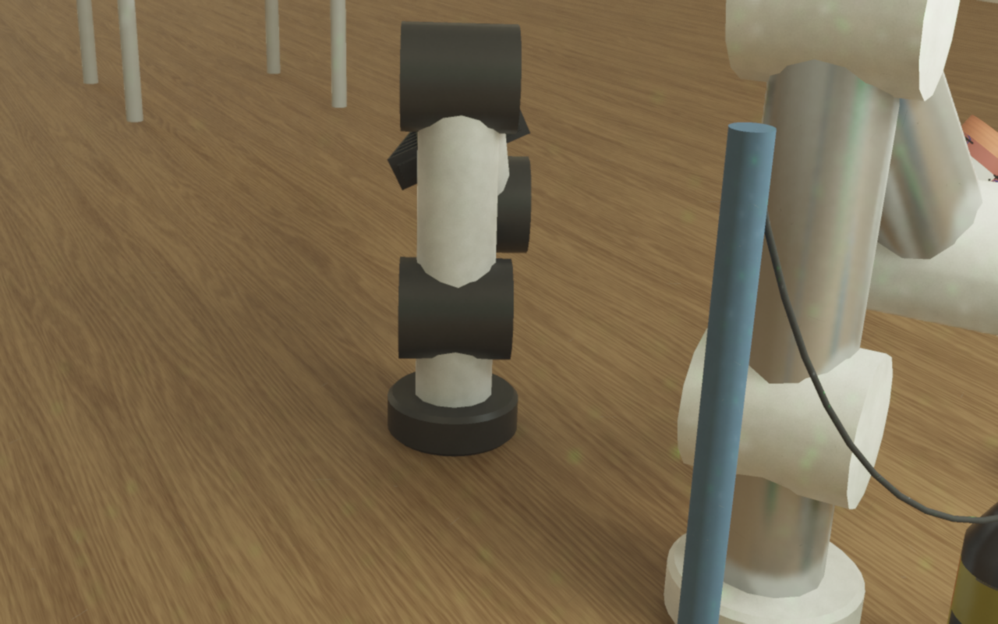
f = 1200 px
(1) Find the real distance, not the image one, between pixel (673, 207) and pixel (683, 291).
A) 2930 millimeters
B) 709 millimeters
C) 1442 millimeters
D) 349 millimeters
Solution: D) 349 millimeters
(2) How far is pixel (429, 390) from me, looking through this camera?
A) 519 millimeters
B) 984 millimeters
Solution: B) 984 millimeters
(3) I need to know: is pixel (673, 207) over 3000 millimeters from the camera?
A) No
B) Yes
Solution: A) No
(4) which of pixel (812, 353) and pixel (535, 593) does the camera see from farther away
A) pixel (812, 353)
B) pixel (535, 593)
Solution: B) pixel (535, 593)
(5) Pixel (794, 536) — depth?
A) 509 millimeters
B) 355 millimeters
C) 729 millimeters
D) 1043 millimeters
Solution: C) 729 millimeters
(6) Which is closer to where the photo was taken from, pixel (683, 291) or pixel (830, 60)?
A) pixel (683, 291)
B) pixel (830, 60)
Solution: B) pixel (830, 60)
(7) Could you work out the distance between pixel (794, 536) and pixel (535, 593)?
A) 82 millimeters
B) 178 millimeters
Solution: B) 178 millimeters
